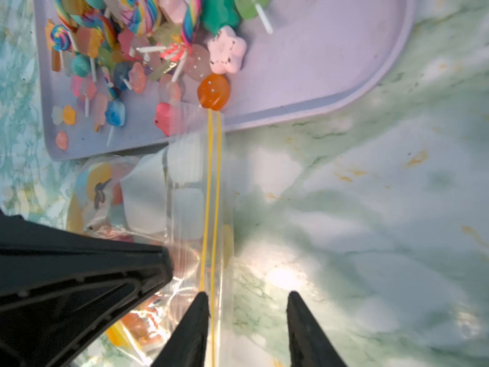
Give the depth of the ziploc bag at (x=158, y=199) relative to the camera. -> 122 mm, roughly.
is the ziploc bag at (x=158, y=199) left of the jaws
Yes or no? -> yes
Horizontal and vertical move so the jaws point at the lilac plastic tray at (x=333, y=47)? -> The offset is 44 mm to the right and 98 mm up.
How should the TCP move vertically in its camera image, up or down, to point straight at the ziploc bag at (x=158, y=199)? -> Move the hand up.
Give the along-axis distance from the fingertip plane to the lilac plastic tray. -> The lilac plastic tray: 58 mm.
